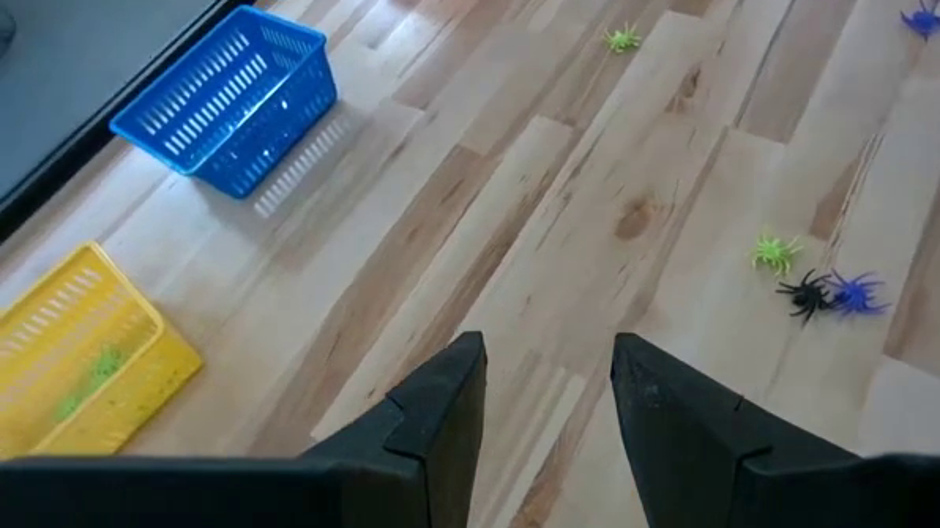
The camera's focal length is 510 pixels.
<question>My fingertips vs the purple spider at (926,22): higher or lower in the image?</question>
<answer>In the image, the fingertips appear lower than the purple spider at (926,22).</answer>
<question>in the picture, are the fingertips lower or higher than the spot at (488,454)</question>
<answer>The fingertips are higher in the picture.</answer>
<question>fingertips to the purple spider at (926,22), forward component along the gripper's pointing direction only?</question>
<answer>0.32 m or so.</answer>
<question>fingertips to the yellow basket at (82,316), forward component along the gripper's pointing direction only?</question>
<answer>0.23 m or so.</answer>
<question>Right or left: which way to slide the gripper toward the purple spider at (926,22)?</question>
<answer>It's right for the purple spider at (926,22).</answer>
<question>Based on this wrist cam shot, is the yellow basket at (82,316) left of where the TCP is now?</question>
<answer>Yes.</answer>
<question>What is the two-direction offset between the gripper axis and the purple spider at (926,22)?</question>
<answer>Aligning the claw with the purple spider at (926,22) in the end effector's frame takes 0.30 m to the right and 0.10 m up.</answer>
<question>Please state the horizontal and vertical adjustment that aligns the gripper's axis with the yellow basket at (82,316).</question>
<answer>Go 0.31 m to the left and 0.10 m down.</answer>
